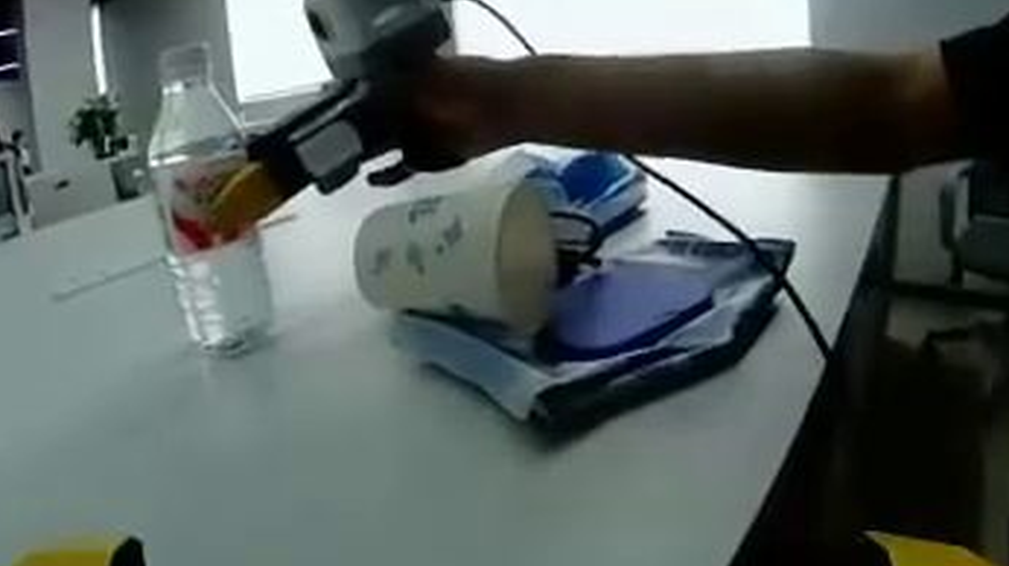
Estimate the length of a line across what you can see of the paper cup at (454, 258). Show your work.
Real size ≈ 5.7 cm
Opposite edges: (454, 194), (454, 313)
Size in pixels = 313 − 194 = 119 px
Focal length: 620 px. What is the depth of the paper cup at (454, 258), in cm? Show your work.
Depth = focal length × real size ÷ size in pixels = 620 × 5.7 ÷ 119 = 29.7 cm
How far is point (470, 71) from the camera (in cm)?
35.0
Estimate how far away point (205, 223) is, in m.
0.31
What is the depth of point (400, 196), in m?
0.73
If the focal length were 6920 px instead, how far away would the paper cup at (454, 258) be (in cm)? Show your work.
Depth = focal length × real size ÷ size in pixels = 6920 × 5.7 ÷ 119 = 331.5 cm
